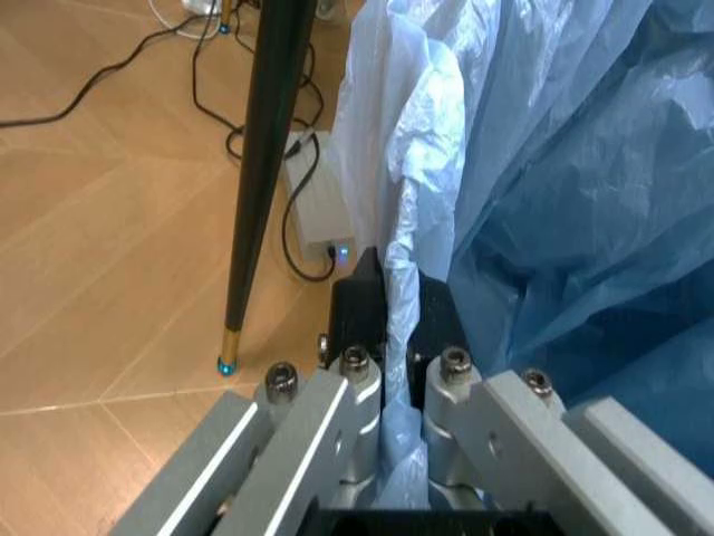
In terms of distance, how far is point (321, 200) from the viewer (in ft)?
2.63

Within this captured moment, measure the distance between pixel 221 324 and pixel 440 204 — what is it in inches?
24.46

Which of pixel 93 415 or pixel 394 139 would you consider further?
pixel 93 415

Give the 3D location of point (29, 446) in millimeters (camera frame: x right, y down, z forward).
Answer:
(-461, 185, 506)

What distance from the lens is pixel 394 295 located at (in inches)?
4.00

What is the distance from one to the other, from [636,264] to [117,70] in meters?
1.04

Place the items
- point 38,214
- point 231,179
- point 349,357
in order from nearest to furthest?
point 349,357, point 38,214, point 231,179

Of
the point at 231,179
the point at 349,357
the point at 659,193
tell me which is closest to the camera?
the point at 349,357

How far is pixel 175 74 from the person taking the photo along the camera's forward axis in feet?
2.95

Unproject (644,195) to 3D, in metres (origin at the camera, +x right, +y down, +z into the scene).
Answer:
(0.131, -0.026, 0.163)

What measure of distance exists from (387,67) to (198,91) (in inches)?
36.35

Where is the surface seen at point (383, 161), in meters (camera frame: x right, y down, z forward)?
(0.009, -0.026, 0.113)

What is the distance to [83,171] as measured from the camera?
0.71 m

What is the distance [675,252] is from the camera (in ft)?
0.54

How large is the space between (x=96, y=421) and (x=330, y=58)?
0.95m

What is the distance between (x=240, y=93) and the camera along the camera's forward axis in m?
0.94

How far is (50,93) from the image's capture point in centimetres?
76.8

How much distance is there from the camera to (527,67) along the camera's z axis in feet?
0.49

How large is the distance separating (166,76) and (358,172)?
94.1 cm

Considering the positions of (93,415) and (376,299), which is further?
(93,415)

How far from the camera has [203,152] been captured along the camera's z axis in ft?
2.68

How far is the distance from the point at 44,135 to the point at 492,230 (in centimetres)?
89.4

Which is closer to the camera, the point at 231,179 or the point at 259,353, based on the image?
the point at 259,353
